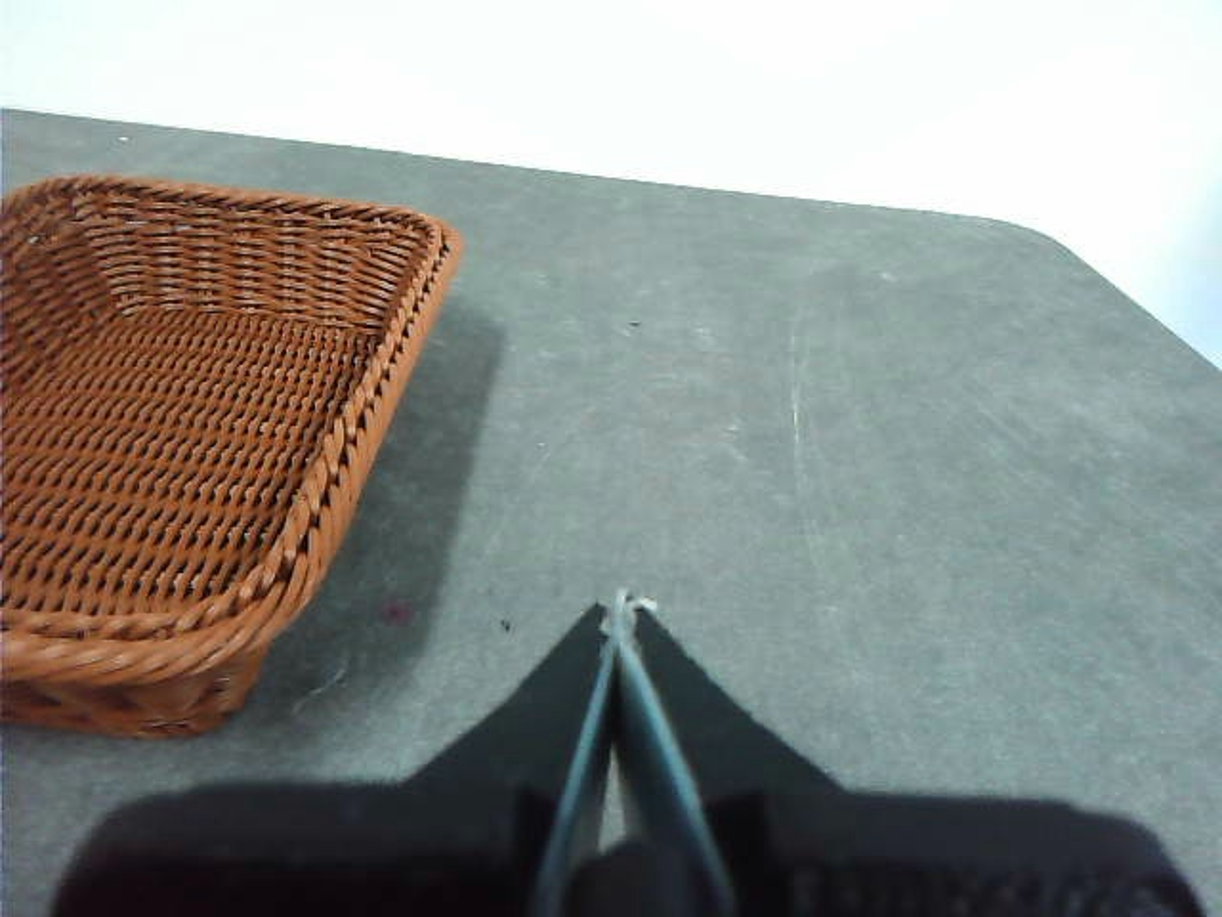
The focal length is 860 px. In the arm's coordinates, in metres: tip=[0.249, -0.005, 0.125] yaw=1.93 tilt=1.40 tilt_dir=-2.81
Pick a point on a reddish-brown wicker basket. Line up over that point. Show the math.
Reddish-brown wicker basket: pixel (361, 411)
Where the gripper would land: below the picture
Gap right in the picture ~ -0.076 m
Gap up in the picture ~ 0.134 m
Picture right, in the arm's axes = (cos(yaw), sin(yaw)) = (cos(1.93), sin(1.93)) = (-0.352, 0.936)
Picture up, in the arm's axes = (-sin(yaw), cos(yaw)) = (-0.936, -0.352)
Move = gap right * picture right + gap up * picture up = -0.076 * (-0.352, 0.936) + 0.134 * (-0.936, -0.352) = (-0.099, -0.118) m
Target = tip + move = (0.249, -0.005) + (-0.099, -0.118) = (0.150, -0.123) m
Length of the move = sqrt((-0.099)**2 + (-0.118)**2) = 0.154 m
Lined up before the move (within 0.02 m)? 0.154 >= 0.02, so no
